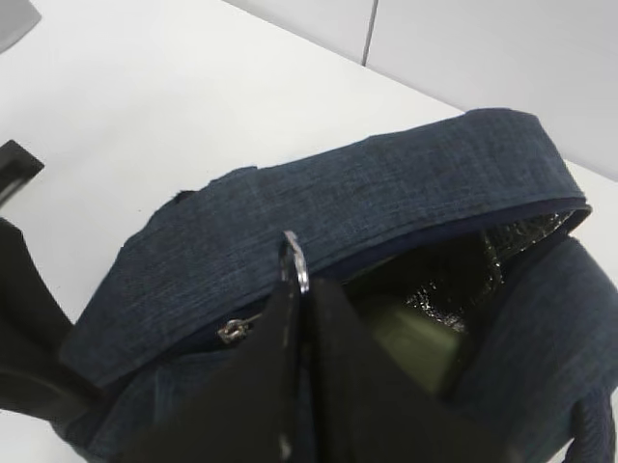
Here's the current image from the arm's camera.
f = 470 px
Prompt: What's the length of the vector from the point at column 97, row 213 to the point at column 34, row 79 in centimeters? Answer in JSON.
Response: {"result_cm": 23}

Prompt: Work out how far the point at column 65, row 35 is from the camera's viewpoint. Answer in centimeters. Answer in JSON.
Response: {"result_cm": 61}

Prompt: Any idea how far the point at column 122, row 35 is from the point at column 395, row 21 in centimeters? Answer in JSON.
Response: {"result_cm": 35}

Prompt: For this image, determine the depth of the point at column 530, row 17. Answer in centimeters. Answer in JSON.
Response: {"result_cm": 44}

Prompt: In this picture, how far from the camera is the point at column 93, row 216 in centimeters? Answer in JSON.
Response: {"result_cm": 41}

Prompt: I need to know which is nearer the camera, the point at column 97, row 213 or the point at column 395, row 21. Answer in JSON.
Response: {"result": "point at column 97, row 213"}

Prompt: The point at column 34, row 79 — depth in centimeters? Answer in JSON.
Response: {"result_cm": 54}

